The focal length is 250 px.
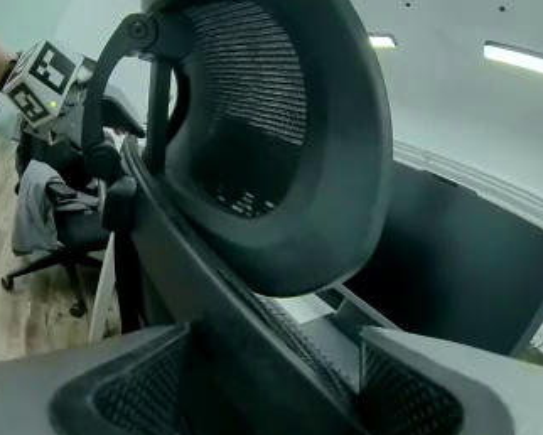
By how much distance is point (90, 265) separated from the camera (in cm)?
120.0

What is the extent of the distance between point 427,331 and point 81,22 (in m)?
4.045

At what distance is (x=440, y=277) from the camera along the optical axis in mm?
426

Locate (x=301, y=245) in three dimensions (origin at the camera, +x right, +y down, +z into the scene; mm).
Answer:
(14, 13, 118)

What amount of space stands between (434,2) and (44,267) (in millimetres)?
3766

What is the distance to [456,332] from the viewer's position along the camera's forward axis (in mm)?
386

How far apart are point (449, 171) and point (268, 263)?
3524 millimetres

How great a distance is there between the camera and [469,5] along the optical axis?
62.52 inches

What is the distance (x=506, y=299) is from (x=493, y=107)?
3.180 meters

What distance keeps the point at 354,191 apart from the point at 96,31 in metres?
3.759

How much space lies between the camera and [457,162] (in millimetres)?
2672

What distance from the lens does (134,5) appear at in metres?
2.301

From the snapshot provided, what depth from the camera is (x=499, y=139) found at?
2216 mm

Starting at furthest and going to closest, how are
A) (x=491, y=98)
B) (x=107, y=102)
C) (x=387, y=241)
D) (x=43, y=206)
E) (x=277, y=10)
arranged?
1. (x=491, y=98)
2. (x=43, y=206)
3. (x=387, y=241)
4. (x=107, y=102)
5. (x=277, y=10)

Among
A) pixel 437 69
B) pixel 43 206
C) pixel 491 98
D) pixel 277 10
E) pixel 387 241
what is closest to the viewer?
pixel 277 10

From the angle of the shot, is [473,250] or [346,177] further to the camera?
[473,250]

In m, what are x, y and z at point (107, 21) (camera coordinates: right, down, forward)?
(-1.987, -2.333, 2.268)

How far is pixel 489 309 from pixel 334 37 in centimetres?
51.0

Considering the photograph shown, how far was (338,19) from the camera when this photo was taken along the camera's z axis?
9.3 cm

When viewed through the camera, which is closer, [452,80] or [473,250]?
[473,250]

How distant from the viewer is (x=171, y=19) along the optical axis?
13.2 centimetres

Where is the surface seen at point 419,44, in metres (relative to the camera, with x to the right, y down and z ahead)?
(1.803, -2.100, 2.472)

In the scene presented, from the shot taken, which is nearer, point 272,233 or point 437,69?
point 272,233
